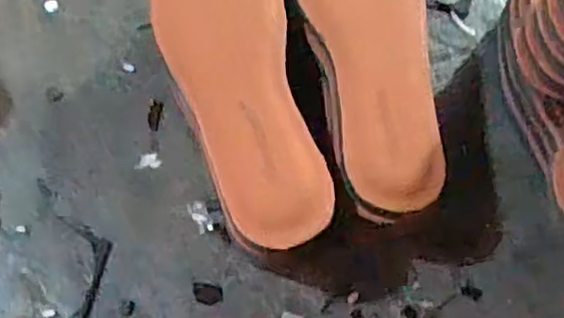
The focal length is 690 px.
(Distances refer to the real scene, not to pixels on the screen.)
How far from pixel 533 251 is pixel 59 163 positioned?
1.146ft

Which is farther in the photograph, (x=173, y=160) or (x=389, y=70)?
(x=173, y=160)

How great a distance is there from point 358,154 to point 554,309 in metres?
0.186

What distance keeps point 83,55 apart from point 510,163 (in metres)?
0.339

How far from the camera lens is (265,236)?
1.368 ft

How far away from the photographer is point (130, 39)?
553mm

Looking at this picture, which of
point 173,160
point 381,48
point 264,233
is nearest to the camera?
point 264,233

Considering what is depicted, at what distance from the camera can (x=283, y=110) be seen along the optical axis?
1.411ft

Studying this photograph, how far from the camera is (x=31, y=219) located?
1.597 feet

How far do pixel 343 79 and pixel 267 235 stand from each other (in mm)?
116

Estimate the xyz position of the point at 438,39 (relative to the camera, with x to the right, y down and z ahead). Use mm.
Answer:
(128, -98, 577)

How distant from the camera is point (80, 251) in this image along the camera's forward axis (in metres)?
0.481

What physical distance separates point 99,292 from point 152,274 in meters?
0.038

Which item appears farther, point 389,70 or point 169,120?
point 169,120

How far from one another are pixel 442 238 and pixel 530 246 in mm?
62

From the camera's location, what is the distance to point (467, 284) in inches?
19.44

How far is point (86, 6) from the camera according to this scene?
56.4cm

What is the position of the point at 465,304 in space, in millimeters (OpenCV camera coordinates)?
(127, 101, 489)

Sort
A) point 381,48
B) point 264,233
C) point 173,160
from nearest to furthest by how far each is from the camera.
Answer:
point 264,233 < point 381,48 < point 173,160

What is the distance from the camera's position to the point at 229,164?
426 millimetres

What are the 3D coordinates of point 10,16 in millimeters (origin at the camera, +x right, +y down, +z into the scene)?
(-223, -117, 558)

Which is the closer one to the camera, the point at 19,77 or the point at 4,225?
the point at 4,225

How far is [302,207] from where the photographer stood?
0.419 meters
